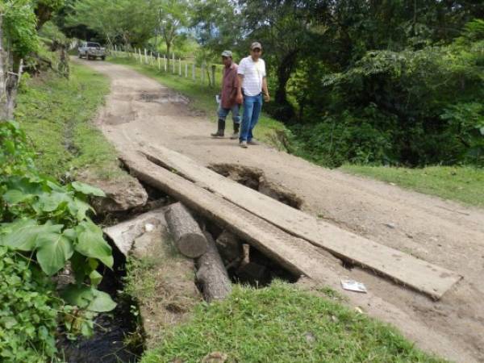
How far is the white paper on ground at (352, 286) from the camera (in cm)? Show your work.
Opposite edges: (341, 283), (366, 288)
Physical span ≈ 23.1 cm
Apparent span = √((366 - 341)² + (288 - 283)²) = 25 px
Focal length ≈ 410 px
Depth = focal length × physical span / apparent span = 410 × 23.1 / 25 = 378.8 cm
